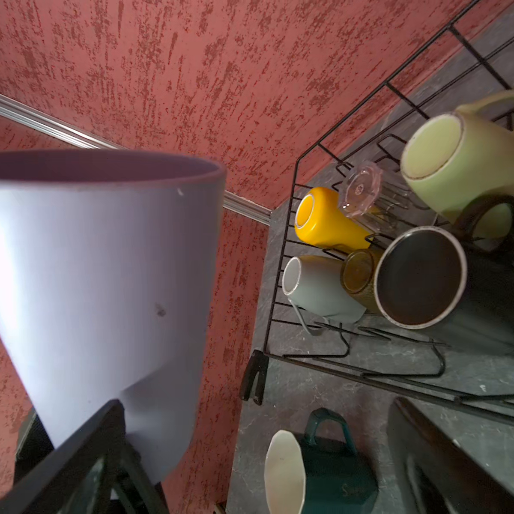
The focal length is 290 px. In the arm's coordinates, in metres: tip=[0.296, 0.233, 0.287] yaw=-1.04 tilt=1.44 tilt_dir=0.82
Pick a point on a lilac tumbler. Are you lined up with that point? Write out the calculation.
Lilac tumbler: at (87, 275)
Going straight down, the gripper lands: right of the picture
Offset right in the picture ≈ 0.019 m, ignoring height (the point only appears left of the landing spot because of the viewpoint)
Offset up in the picture ≈ 0.019 m
Picture right, in the arm's axes = (cos(yaw), sin(yaw)) = (cos(-1.04), sin(-1.04)) = (0.506, -0.862)
Picture up, in the arm's axes = (-sin(yaw), cos(yaw)) = (0.862, 0.506)
Move = offset right × picture right + offset up × picture up = 0.019 × (0.506, -0.862) + 0.019 × (0.862, 0.506) = (0.026, -0.007) m
Goal = tip + move = (0.296, 0.233) + (0.026, -0.007) = (0.322, 0.226) m
Length of the move = √(0.026² + (-0.007)²) = 0.027 m
Lined up (within 0.02 m)? 0.027 ≥ 0.02, so no
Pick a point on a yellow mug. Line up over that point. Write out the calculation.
Yellow mug: at (326, 220)
Going straight down, the gripper lands: right of the picture
Offset right in the picture ≈ -0.093 m
Offset up in the picture ≈ 0.278 m
Picture right, in the arm's axes = (cos(yaw), sin(yaw)) = (cos(-1.04), sin(-1.04)) = (0.506, -0.862)
Picture up, in the arm's axes = (-sin(yaw), cos(yaw)) = (0.862, 0.506)
Move = offset right × picture right + offset up × picture up = -0.093 × (0.506, -0.862) + 0.278 × (0.862, 0.506) = (0.193, 0.221) m
Goal = tip + move = (0.296, 0.233) + (0.193, 0.221) = (0.489, 0.454) m
Length of the move = √(0.193² + 0.221²) = 0.293 m
Lined up to begin with (within 0.02 m)? 0.293 ≥ 0.02, so no
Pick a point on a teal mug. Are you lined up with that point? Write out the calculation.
Teal mug: at (331, 467)
Going straight down, the gripper lands: right of the picture
Offset right in the picture ≈ -0.210 m
Offset up in the picture ≈ 0.036 m
Picture right, in the arm's axes = (cos(yaw), sin(yaw)) = (cos(-1.04), sin(-1.04)) = (0.506, -0.862)
Picture up, in the arm's axes = (-sin(yaw), cos(yaw)) = (0.862, 0.506)
Move = offset right × picture right + offset up × picture up = -0.210 × (0.506, -0.862) + 0.036 × (0.862, 0.506) = (-0.075, 0.199) m
Goal = tip + move = (0.296, 0.233) + (-0.075, 0.199) = (0.221, 0.432) m
Length of the move = √((-0.075)² + 0.199²) = 0.213 m
Lined up (within 0.02 m)? 0.213 ≥ 0.02, so no
